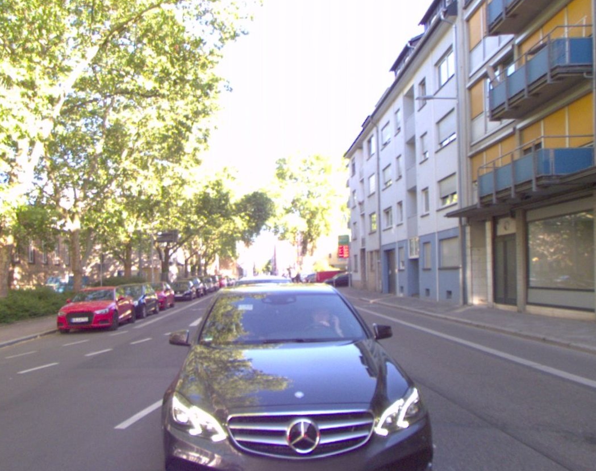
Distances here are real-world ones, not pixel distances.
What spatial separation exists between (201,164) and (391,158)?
12207mm

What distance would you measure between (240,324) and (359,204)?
40.9 m

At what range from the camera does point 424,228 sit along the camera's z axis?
27.8 meters

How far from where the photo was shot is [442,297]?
24980 mm

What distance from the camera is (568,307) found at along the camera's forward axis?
50.4ft

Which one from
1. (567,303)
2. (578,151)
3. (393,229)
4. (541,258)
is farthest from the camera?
(393,229)

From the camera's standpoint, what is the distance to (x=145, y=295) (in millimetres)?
21173

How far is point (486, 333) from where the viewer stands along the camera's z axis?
1466 cm

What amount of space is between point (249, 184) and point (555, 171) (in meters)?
44.7

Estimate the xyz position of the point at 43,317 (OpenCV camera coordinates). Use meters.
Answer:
(-10.52, 3.36, 20.13)

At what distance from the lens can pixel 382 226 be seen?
37.1 meters

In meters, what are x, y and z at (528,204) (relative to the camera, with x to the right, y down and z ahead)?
(7.20, -0.89, 17.40)

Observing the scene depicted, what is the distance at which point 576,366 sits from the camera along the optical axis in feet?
31.6

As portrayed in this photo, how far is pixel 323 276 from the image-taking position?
209 feet

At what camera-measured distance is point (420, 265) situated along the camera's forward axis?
28.4 m

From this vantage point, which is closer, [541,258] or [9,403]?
[9,403]

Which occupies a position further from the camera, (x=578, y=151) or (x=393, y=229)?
(x=393, y=229)

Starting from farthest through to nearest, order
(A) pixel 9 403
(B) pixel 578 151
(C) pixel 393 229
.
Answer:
(C) pixel 393 229, (B) pixel 578 151, (A) pixel 9 403

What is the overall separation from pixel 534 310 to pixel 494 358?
768cm

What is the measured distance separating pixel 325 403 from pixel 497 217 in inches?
705

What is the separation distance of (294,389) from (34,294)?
2159 centimetres

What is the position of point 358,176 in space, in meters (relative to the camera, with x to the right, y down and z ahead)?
(4.90, -4.86, 45.70)
